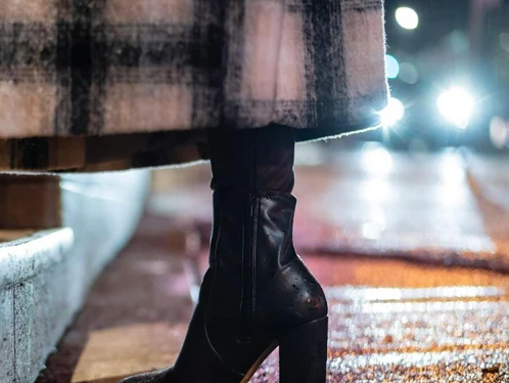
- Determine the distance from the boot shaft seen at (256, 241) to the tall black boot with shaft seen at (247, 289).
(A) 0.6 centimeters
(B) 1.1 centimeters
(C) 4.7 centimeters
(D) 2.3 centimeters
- C
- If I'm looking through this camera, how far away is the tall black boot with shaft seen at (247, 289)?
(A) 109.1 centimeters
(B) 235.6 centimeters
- A
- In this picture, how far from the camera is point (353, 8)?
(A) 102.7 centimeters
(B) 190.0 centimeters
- A
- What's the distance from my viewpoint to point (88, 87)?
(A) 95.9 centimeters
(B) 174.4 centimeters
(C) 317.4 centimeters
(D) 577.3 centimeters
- A
